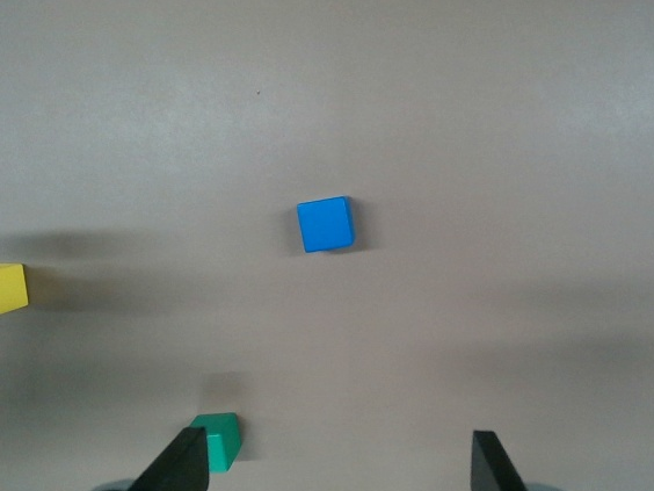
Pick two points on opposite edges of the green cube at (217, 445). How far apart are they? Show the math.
Real size: about 6.6 cm
Edges: (212, 415), (222, 471)
Size in the image = sqrt((222 - 212)^2 + (471 - 415)^2) = 57 px
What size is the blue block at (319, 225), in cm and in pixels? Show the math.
Real size: about 5.1 cm
Edges: (301, 228), (351, 220)
Size in the image = sqrt((351 - 301)^2 + (228 - 220)^2) = 51 px
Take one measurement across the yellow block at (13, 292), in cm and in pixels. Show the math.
Real size: about 5.1 cm
Edges: (13, 264), (13, 309)
Size in the image = 309 - 264 = 45 px
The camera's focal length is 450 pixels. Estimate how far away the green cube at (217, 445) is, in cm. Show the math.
Distance from the camera = focal length * real size / size in the image = 450 * 6.6 / 57 = 52.1 cm
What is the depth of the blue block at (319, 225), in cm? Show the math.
Distance from the camera = focal length * real size / size in the image = 450 * 5.1 / 51 = 45.0 cm
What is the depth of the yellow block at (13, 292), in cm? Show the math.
Distance from the camera = focal length * real size / size in the image = 450 * 5.1 / 45 = 51.0 cm
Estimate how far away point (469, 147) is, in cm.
47.5
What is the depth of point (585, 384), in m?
0.525
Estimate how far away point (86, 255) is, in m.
0.514
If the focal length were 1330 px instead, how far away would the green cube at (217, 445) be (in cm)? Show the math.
Distance from the camera = focal length * real size / size in the image = 1330 * 6.6 / 57 = 154.0 cm
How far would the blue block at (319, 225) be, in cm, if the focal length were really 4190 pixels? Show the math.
Distance from the camera = focal length * real size / size in the image = 4190 * 5.1 / 51 = 419.0 cm
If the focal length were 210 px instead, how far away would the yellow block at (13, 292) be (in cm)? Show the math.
Distance from the camera = focal length * real size / size in the image = 210 * 5.1 / 45 = 23.8 cm
